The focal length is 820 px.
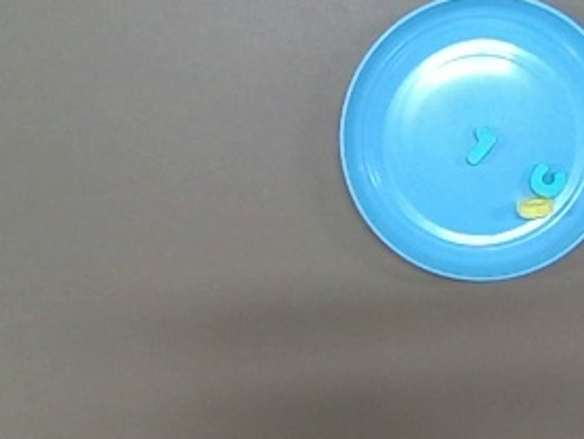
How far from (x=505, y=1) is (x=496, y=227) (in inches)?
6.17

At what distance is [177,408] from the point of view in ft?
2.030

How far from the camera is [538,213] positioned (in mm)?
565

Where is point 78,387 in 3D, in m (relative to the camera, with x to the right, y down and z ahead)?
(-0.158, 0.126, 0.624)

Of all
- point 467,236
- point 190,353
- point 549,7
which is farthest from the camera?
point 190,353

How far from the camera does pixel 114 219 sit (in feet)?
1.987

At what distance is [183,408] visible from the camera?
618mm

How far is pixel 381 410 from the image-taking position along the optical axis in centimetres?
60.3

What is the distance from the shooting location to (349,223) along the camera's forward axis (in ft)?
1.929

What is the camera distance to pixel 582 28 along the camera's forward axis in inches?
21.87

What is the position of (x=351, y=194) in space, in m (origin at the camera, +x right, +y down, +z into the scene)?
(0.042, -0.017, 0.561)

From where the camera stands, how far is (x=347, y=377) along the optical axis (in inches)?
23.72

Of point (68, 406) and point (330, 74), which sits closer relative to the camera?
point (330, 74)

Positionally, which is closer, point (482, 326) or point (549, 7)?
point (549, 7)

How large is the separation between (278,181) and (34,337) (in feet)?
0.709

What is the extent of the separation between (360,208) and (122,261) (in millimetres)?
180

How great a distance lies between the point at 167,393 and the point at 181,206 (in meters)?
0.141

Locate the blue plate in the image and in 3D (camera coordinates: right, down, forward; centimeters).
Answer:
[404, 173], at (8.0, -3.3, 57.3)
